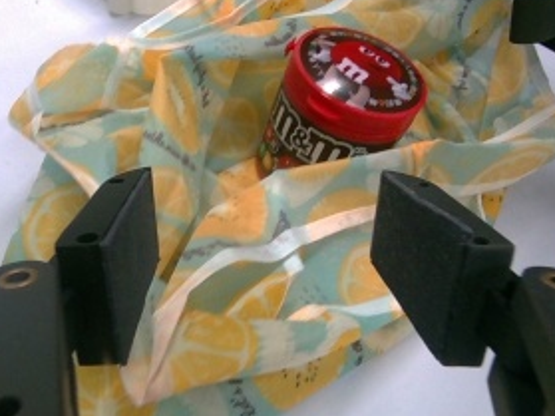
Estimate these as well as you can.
<question>Compute the depth of the point at (70, 206) in camera coordinates. Give it in centimeters.</question>
<answer>17.2</answer>
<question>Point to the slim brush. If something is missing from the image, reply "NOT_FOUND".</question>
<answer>NOT_FOUND</answer>
<question>Find the distance between the tub and the camera. Give it in centimeters. If something is missing from the image, reply "NOT_FOUND".</question>
<answer>18.3</answer>
